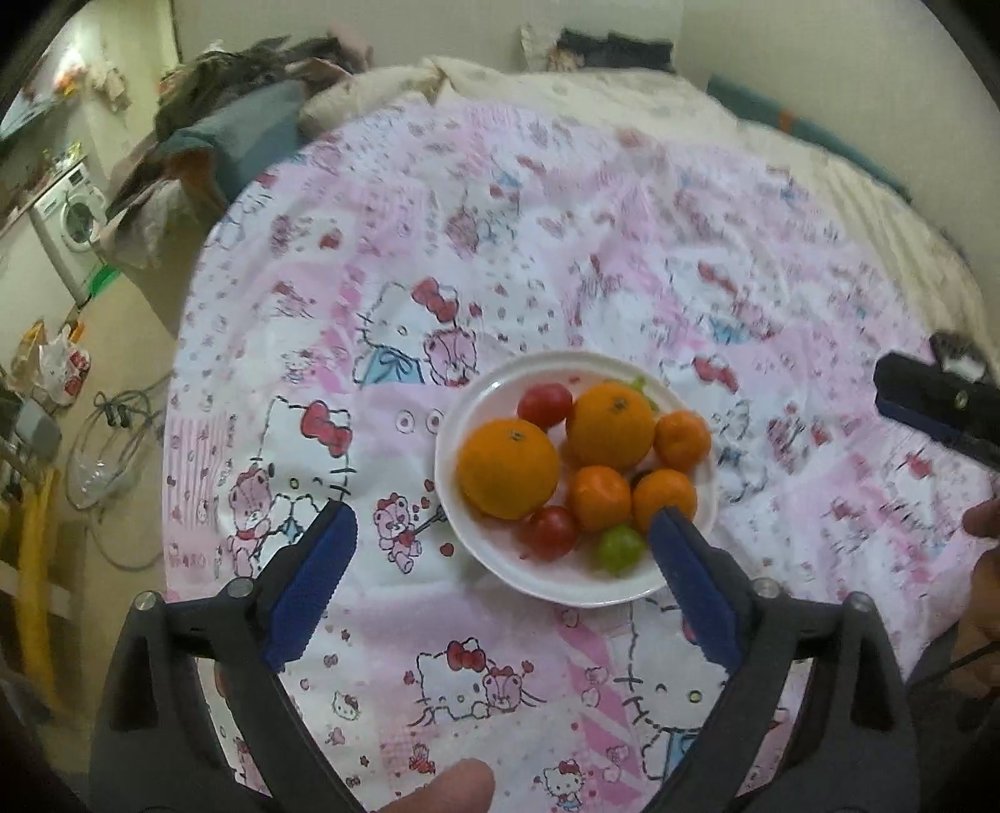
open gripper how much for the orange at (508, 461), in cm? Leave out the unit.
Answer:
6.1
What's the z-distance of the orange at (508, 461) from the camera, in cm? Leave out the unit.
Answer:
21.6
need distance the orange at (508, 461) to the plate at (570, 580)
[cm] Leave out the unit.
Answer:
8.2
